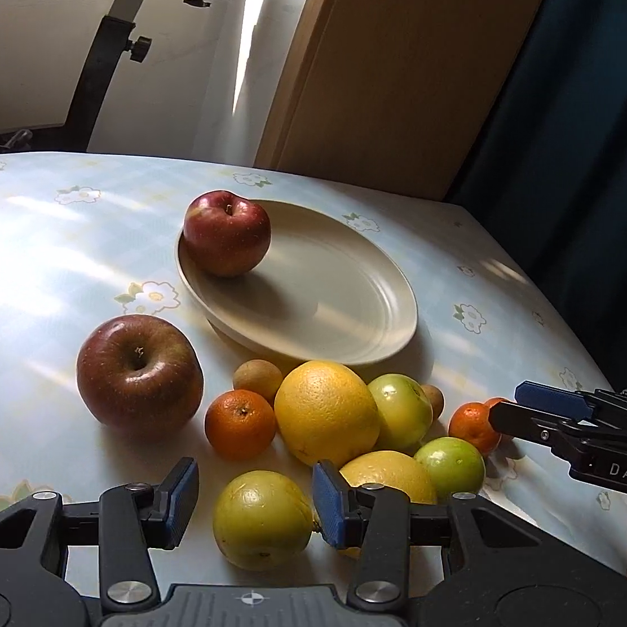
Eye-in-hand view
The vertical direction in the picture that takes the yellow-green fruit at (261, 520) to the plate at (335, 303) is up.
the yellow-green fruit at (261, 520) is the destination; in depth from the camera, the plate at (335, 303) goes closer
